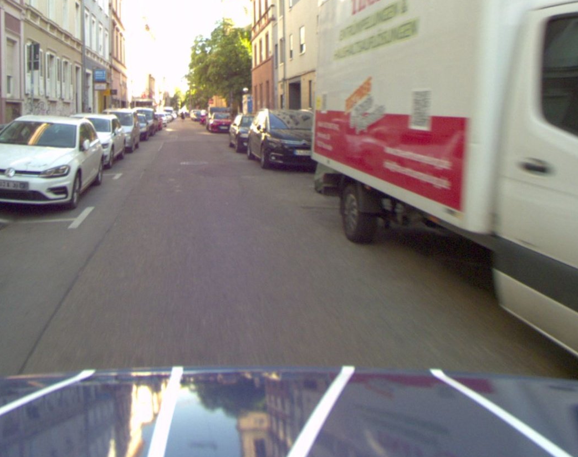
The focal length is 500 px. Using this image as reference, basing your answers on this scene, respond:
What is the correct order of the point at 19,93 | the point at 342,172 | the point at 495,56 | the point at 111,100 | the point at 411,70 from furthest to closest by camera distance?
the point at 111,100 → the point at 19,93 → the point at 342,172 → the point at 411,70 → the point at 495,56

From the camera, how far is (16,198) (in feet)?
22.3

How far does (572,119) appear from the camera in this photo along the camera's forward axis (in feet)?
10.5

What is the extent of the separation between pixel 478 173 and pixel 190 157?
14.0 m

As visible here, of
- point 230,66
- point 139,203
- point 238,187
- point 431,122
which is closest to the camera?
point 431,122

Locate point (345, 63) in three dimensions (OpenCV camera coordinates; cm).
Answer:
(65, -195, 603)

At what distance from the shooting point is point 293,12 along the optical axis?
88.9 feet

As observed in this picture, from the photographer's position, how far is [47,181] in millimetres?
7125

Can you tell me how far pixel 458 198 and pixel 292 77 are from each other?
2622 centimetres

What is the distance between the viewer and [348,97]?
236 inches

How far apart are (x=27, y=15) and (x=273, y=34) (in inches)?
803

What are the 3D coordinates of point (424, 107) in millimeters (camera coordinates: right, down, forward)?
(1022, -950, 4155)

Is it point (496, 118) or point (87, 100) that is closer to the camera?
point (496, 118)

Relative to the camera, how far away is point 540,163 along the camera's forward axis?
310 cm

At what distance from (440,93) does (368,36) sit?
1.74 metres

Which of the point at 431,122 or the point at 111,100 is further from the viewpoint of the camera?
the point at 111,100

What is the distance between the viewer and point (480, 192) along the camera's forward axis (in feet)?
11.5

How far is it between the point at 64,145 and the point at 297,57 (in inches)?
790

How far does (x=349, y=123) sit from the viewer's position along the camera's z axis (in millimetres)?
5988

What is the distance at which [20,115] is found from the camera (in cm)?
1551

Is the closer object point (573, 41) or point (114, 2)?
point (573, 41)

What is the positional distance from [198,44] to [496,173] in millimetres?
54729

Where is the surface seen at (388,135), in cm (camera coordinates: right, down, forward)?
(87, -88, 490)
